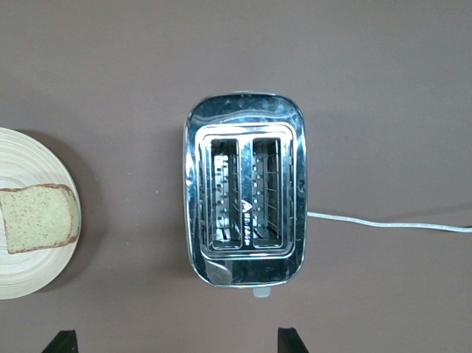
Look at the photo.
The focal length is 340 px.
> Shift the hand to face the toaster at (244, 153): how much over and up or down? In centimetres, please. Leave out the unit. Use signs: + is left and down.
(-6.9, -10.1)
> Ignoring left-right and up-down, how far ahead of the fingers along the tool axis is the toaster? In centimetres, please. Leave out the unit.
28.0
